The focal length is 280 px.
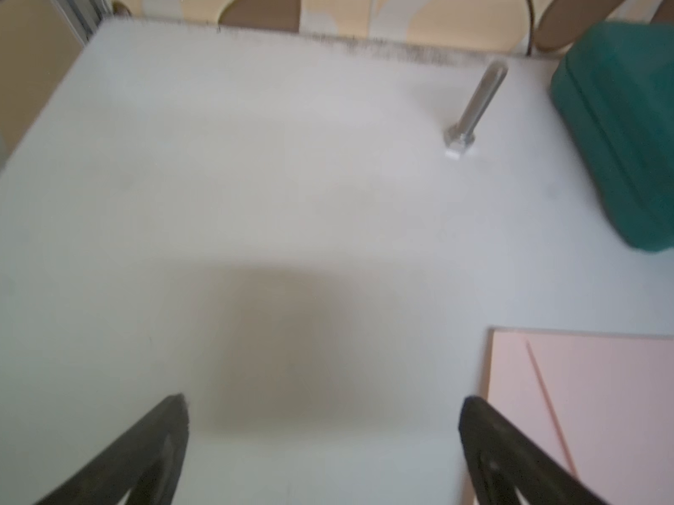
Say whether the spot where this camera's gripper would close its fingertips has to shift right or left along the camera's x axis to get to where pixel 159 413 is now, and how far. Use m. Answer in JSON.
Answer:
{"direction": "left", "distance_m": 0.048}

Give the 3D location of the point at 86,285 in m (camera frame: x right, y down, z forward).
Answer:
(-0.162, 0.020, 0.175)

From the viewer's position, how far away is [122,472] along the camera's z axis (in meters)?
0.064

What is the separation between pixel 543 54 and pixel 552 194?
21.8cm

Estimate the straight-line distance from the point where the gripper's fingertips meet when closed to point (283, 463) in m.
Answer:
0.081

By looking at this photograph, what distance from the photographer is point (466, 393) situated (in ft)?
0.567

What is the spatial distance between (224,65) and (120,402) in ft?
0.910

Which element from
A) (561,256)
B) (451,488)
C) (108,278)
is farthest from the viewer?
(561,256)

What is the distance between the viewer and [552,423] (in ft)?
0.560

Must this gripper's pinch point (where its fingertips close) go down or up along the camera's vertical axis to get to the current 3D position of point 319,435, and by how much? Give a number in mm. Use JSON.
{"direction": "down", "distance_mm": 45}

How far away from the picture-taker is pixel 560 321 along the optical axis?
7.73 inches

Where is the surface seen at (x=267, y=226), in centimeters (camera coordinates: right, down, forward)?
(-5.1, -1.8, 20.5)

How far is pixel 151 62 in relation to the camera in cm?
26.5

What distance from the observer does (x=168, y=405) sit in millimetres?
84

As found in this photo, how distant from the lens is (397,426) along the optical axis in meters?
0.162

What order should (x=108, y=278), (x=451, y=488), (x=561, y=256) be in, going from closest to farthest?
(x=451, y=488) < (x=108, y=278) < (x=561, y=256)

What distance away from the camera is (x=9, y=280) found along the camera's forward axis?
0.172m

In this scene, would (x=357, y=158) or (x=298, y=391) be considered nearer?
(x=298, y=391)

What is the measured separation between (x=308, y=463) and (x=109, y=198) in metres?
0.217

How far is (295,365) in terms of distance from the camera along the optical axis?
169 mm

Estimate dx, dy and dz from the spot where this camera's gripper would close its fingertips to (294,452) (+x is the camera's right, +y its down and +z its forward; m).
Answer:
(-0.019, 0.051, 0.056)

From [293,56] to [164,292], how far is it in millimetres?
247

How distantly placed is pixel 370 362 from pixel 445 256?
90 mm

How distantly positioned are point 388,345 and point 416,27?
334mm

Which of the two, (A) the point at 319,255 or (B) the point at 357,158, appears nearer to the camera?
(A) the point at 319,255

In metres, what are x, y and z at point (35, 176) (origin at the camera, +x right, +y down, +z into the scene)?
(-0.230, -0.054, 0.203)
